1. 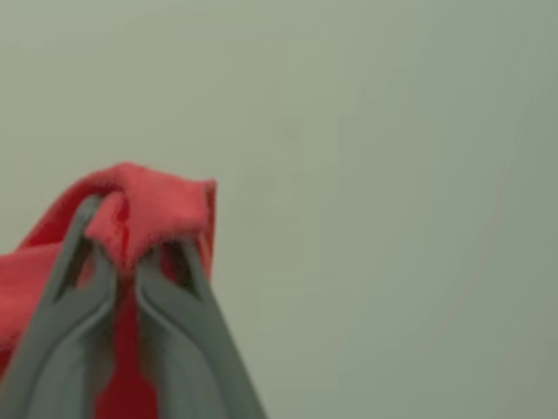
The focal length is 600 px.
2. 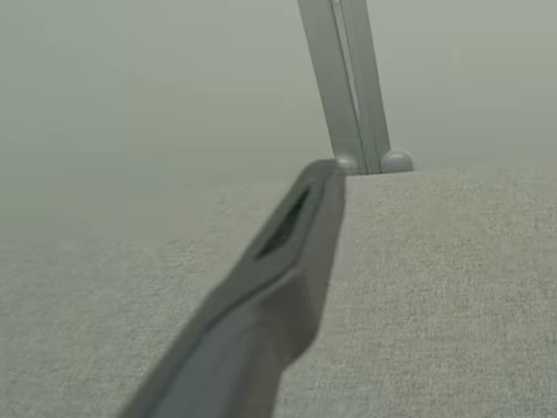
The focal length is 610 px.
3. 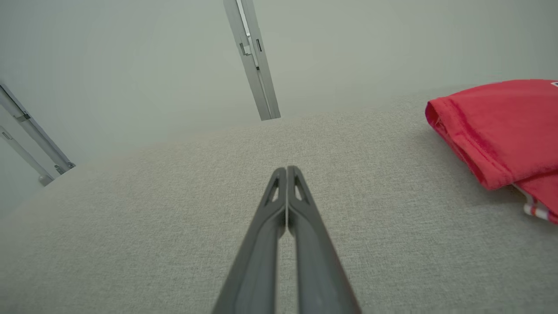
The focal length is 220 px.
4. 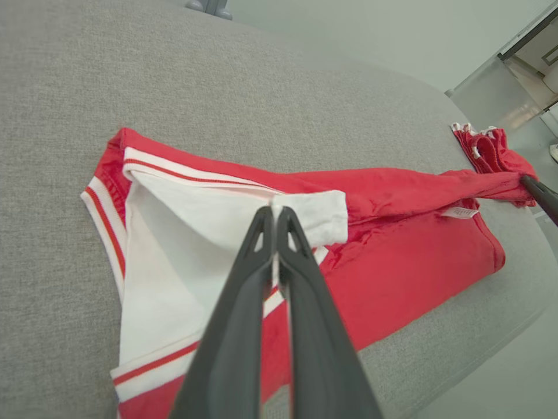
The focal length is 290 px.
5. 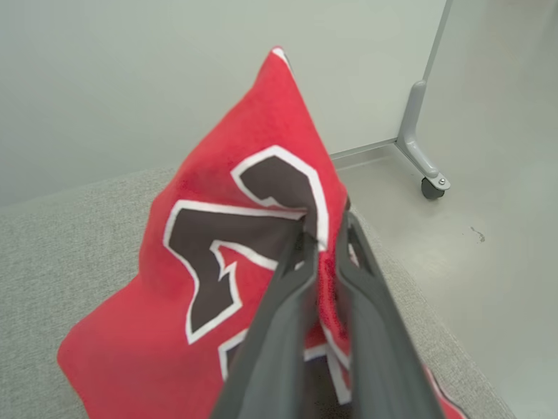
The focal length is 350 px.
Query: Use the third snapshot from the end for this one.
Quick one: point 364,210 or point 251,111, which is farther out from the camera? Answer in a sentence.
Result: Of point 251,111 and point 364,210, the one farther from the camera is point 251,111.
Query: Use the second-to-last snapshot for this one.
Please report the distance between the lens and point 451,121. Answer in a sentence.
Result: Looking through the camera, point 451,121 is about 54.6 centimeters away.
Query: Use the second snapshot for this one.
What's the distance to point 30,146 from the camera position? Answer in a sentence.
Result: From where the picture was taken, point 30,146 is about 91.6 centimeters away.
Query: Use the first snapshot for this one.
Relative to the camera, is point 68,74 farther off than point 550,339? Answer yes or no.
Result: no
